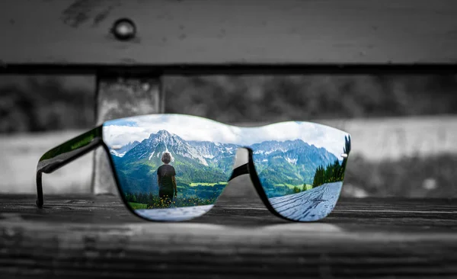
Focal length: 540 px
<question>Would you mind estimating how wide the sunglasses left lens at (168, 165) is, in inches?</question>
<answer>2.9</answer>
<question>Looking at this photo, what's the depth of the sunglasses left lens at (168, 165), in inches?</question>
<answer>11.9</answer>
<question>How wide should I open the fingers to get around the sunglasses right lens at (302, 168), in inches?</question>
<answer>2.3</answer>
